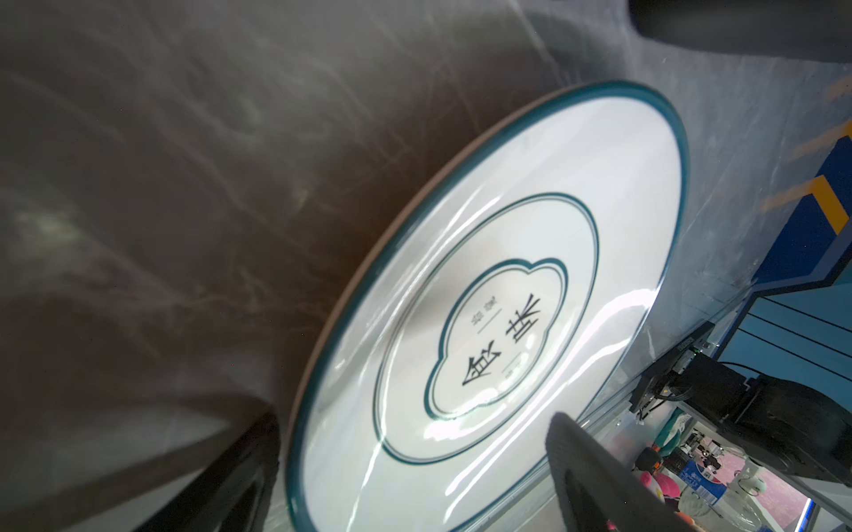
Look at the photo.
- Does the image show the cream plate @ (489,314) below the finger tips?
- no
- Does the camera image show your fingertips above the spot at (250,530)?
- yes
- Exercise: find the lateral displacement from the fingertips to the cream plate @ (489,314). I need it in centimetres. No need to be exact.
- 3 centimetres to the right
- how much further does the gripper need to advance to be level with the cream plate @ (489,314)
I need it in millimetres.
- 34 millimetres
